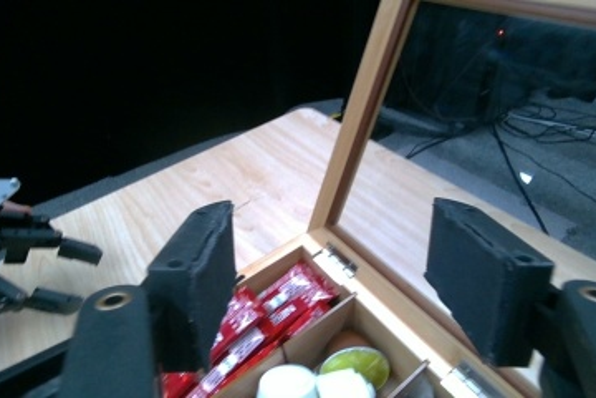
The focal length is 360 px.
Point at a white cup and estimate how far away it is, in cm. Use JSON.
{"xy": [287, 382], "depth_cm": 23.6}
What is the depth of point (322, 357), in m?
0.293
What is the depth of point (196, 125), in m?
1.378
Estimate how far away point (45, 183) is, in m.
1.199
